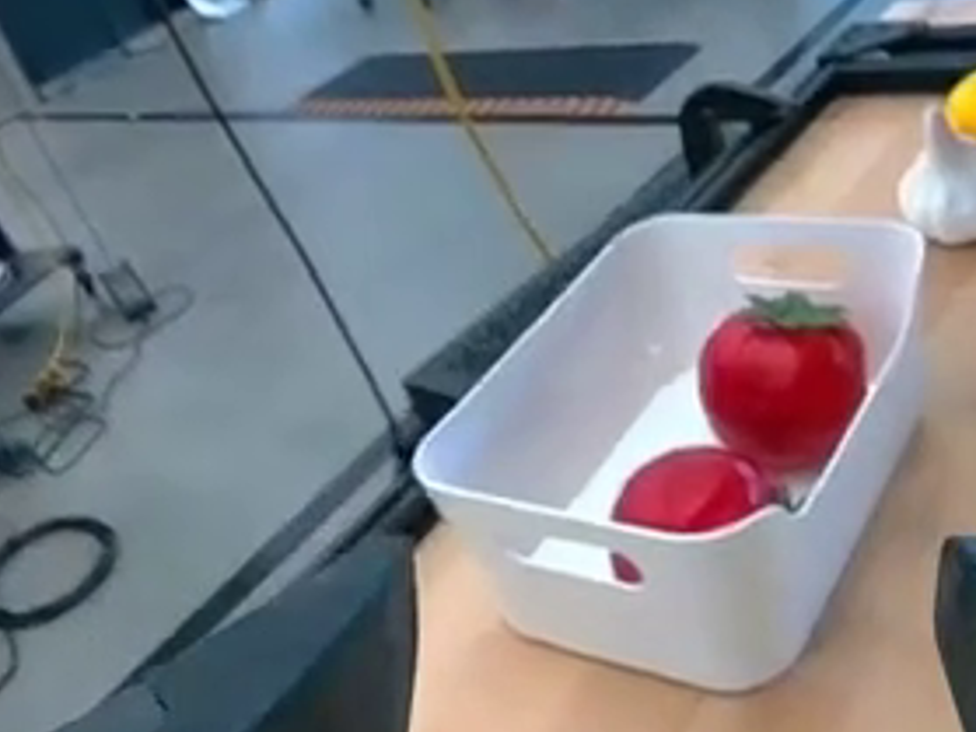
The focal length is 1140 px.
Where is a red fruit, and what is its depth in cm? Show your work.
Location: (781, 358)
Opposite edges: (712, 337), (851, 418)
Size in pixels = √((851 - 712)² + (418 - 337)²) = 161 px
Actual size ≈ 5.9 cm
Depth = focal length × actual size / size in pixels = 1140 × 5.9 / 161 = 41.8 cm
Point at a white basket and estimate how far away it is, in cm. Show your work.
Location: (578, 411)
Opposite edges: (525, 335), (873, 509)
Size in pixels = √((873 - 525)² + (509 - 335)²) = 389 px
Actual size ≈ 15.4 cm
Depth = focal length × actual size / size in pixels = 1140 × 15.4 / 389 = 45.1 cm
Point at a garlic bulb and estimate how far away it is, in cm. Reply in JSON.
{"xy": [960, 187], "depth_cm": 57.7}
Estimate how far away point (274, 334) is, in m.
2.785
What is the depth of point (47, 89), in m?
4.919
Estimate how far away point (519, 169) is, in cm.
320.9
